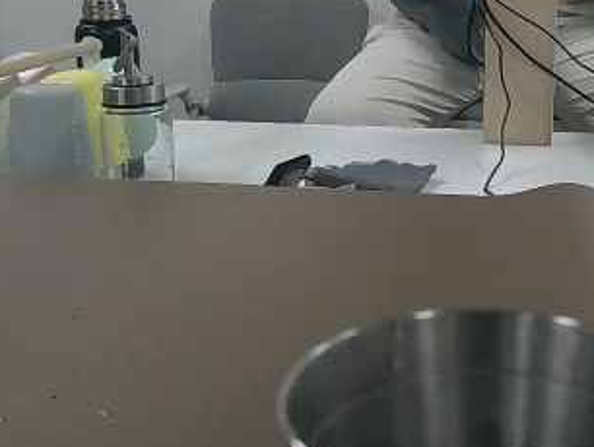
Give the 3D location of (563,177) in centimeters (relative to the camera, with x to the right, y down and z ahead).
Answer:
(31.8, -5.4, 104.9)

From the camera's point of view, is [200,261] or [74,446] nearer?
[74,446]

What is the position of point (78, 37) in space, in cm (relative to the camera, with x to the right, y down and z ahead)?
(-24.9, -21.3, 105.9)

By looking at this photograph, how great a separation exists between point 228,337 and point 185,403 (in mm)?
62

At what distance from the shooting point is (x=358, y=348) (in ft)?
0.915

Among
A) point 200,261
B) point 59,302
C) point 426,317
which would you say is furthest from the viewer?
point 200,261

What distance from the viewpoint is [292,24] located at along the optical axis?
7.929 ft

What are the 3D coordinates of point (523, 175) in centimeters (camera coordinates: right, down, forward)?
(27.2, -5.7, 106.5)

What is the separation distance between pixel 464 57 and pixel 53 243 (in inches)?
43.73

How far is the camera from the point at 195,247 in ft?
1.843

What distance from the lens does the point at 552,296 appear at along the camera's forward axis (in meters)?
0.466

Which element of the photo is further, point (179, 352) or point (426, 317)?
point (179, 352)

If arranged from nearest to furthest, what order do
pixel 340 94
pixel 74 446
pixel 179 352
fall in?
pixel 74 446 → pixel 179 352 → pixel 340 94

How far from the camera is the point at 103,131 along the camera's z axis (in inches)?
30.23

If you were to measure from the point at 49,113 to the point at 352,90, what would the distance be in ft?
2.458

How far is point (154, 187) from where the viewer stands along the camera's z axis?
69.1 centimetres

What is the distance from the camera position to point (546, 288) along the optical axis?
0.474 metres

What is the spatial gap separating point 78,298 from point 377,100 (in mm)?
1006

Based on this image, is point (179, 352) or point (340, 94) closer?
point (179, 352)

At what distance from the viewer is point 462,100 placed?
1.554 meters

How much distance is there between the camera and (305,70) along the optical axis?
8.037 ft

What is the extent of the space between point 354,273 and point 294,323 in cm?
7.0

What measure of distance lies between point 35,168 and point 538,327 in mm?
578
